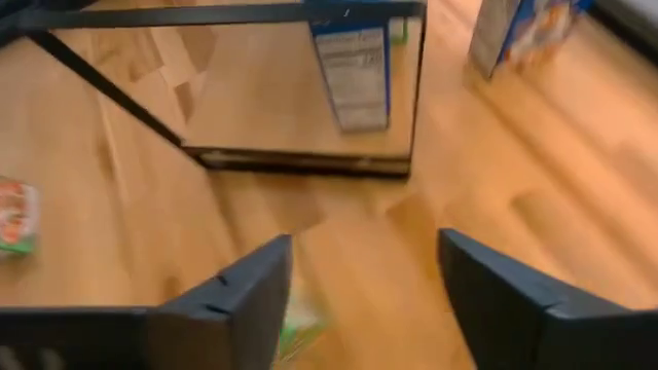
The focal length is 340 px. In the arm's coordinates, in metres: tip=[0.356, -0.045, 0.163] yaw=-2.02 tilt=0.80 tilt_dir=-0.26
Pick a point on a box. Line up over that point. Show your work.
Box: at (19, 198)
Where the gripper would land: (390, 296)
Error right in the picture ≈ -0.362 m
Error up in the picture ≈ 0.095 m
Picture right, in the arm's axes = (cos(yaw), sin(yaw)) = (cos(-2.02), sin(-2.02)) = (-0.434, -0.901)
Picture up, in the arm's axes = (-sin(yaw), cos(yaw)) = (0.901, -0.434)
Move = error right * picture right + error up * picture up = -0.362 * (-0.434, -0.901) + 0.095 * (0.901, -0.434) = (0.243, 0.285) m
Target = tip + move = (0.356, -0.045) + (0.243, 0.285) = (0.599, 0.240) m
Distance to move = sqrt(0.243^2 + 0.285^2) = 0.375 m
Lined up already (within 0.02 m)? 0.375 >= 0.02, so no
